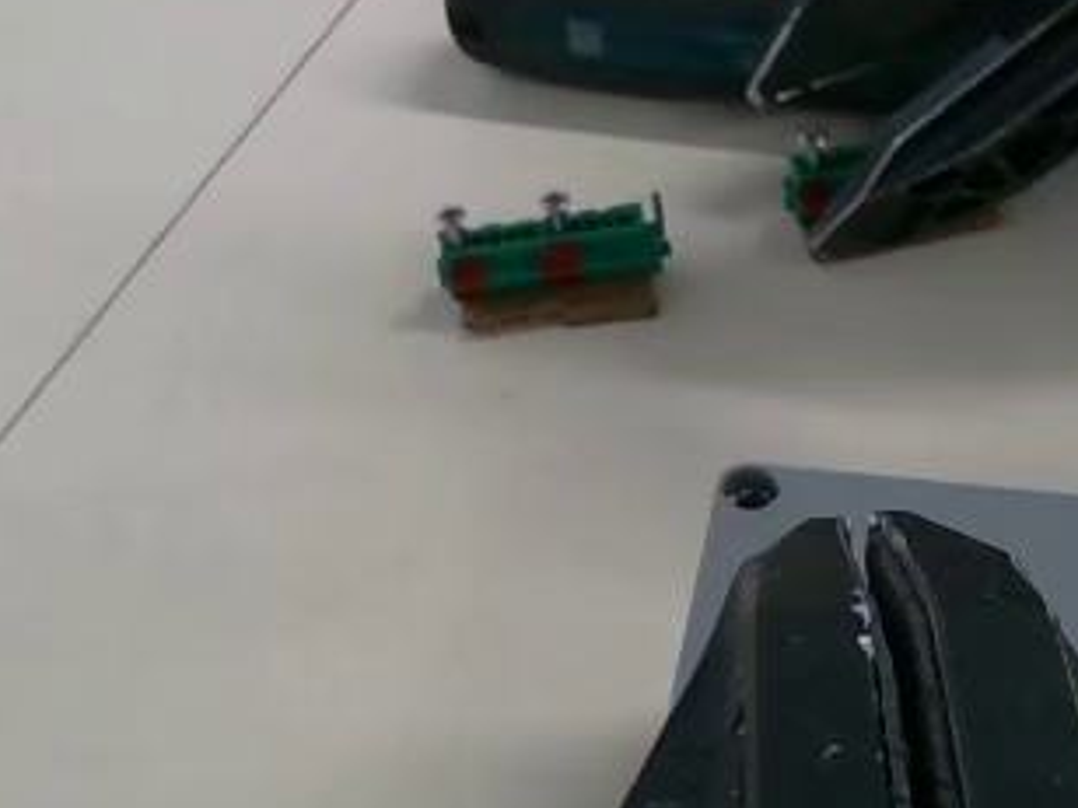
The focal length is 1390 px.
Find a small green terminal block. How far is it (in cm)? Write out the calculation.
Location: (572, 264)
Edge pixels: (438, 268), (668, 252)
Size in pixels = √((668 − 438)² + (268 − 252)²) = 231 px
Actual size ≈ 4.9 cm
Distance from the camera = focal length × actual size / size in pixels = 1390 × 4.9 / 231 = 29.5 cm
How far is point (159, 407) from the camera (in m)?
0.29
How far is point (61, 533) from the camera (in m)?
0.27
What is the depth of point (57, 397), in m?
0.30
